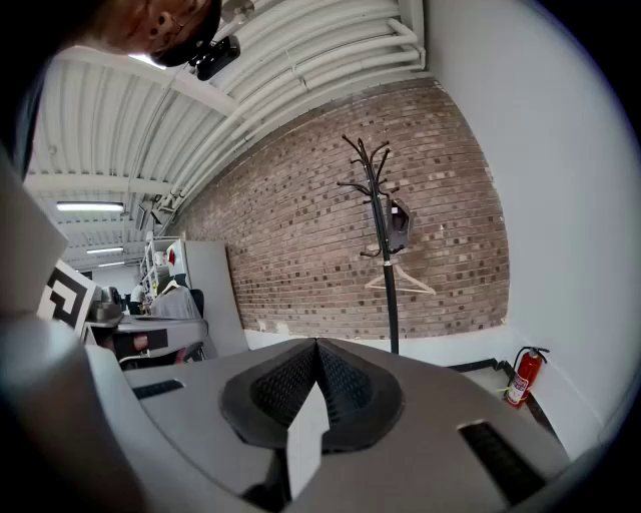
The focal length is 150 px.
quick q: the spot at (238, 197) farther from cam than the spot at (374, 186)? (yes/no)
yes
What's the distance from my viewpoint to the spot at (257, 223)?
around 1.51m
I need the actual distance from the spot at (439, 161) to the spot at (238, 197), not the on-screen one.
around 2.00m
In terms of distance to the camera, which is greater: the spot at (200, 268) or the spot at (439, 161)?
the spot at (200, 268)
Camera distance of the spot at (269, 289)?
around 1.51m
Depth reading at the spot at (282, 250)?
around 1.40m
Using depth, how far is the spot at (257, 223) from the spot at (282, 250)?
around 0.44m
